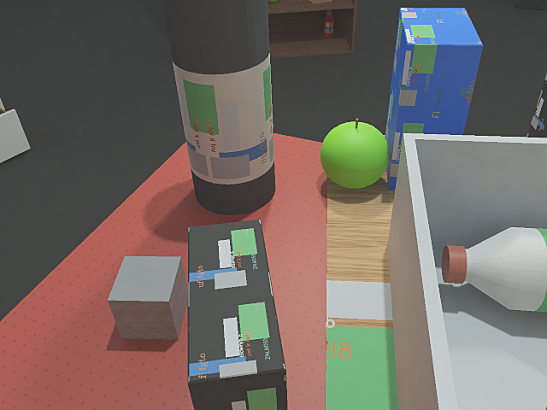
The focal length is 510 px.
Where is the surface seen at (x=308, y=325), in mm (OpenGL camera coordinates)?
(29, -98, -416)

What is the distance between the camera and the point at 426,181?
0.425 meters

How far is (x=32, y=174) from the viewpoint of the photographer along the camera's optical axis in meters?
1.695

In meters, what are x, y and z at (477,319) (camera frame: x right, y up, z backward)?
(0.162, -0.091, -0.408)

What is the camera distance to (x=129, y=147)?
1.804 meters

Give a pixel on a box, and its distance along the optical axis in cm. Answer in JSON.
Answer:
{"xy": [431, 76], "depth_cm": 46.2}

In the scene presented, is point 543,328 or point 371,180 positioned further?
point 371,180

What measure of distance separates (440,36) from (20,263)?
1272mm

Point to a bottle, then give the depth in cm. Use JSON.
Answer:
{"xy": [503, 267], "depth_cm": 38.3}

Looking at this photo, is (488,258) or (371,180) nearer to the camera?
(488,258)

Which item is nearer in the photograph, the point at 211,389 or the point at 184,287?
the point at 211,389

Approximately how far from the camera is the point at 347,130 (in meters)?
0.519

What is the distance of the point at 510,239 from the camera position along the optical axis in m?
0.390

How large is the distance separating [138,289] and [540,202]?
1.089 feet

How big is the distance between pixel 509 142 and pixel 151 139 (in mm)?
1584

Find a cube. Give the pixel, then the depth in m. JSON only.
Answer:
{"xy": [149, 297], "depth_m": 0.384}

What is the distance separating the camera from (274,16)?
2523 millimetres

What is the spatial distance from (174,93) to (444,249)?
6.071 ft

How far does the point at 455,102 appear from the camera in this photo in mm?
475

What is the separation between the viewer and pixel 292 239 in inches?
19.52
